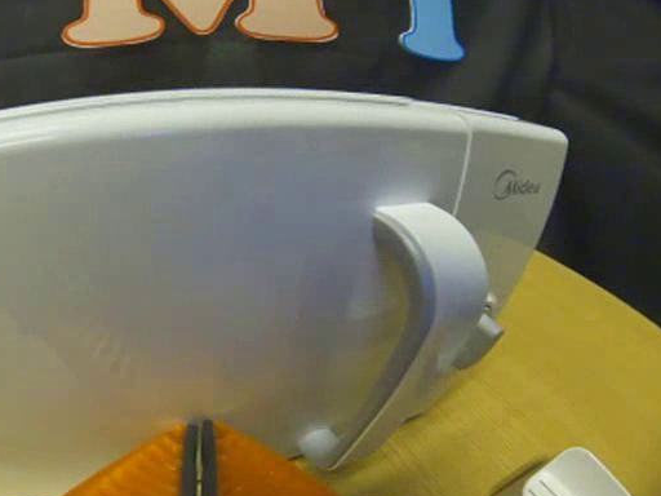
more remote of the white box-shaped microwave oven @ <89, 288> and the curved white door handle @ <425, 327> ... The curved white door handle.
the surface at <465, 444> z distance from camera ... 25.3 centimeters.
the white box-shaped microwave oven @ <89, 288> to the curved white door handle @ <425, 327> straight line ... 9.3 centimeters.
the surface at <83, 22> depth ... 35.4 centimeters.
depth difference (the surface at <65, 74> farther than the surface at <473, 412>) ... 9.0 centimeters.
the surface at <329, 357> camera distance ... 14.5 centimeters.
